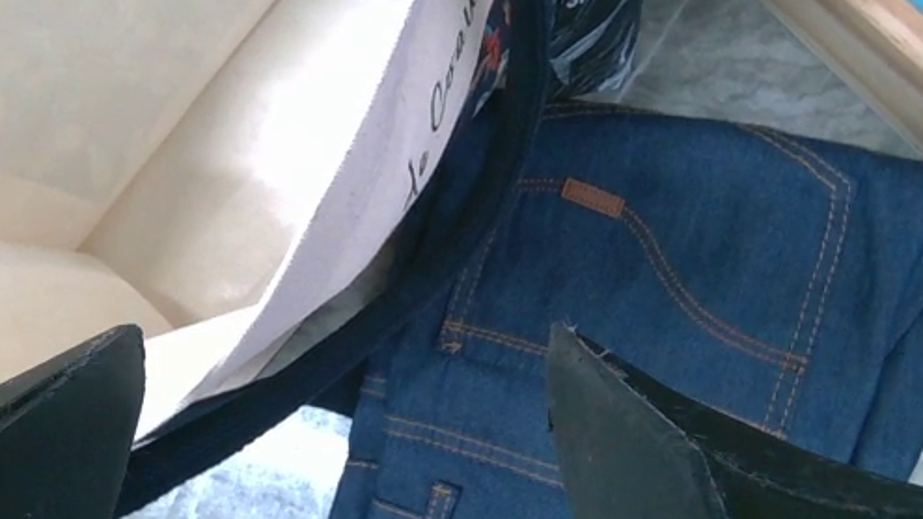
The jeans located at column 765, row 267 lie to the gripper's right.
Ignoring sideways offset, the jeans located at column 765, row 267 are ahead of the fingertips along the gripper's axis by 121 millimeters.
